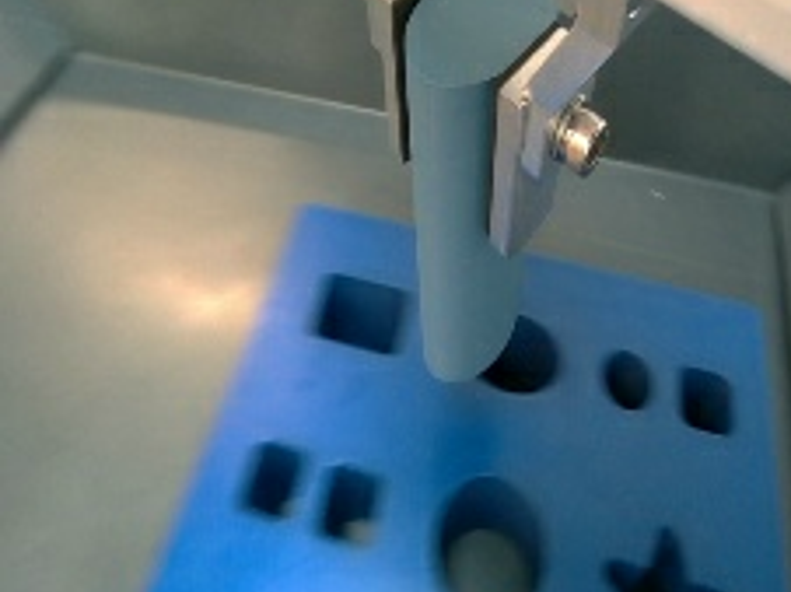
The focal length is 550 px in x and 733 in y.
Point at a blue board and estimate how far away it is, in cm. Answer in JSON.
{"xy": [621, 443], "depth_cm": 22.6}
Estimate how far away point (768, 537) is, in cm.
20.8
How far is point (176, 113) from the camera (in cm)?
40.6
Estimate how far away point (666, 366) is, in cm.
24.2
